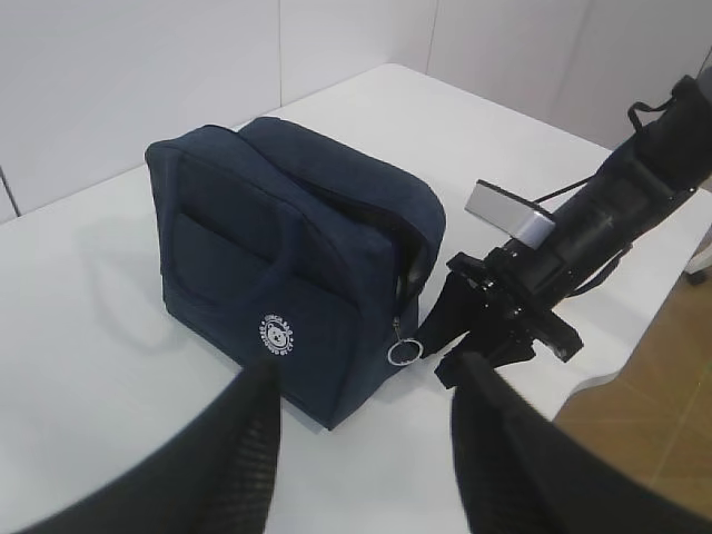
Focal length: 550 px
Question: Does this frame include the bag? Reply YES or NO.
Answer: YES

Question: Where along the depth axis is the spot at column 355, row 334, counting from the camera? Roughly is fine. Say it as you would aloud.
Answer: forty centimetres

Question: Where along the depth axis is the spot at column 487, row 169, counting from the camera? Roughly is fine. Say it as you would aloud.
Answer: seventy-eight centimetres

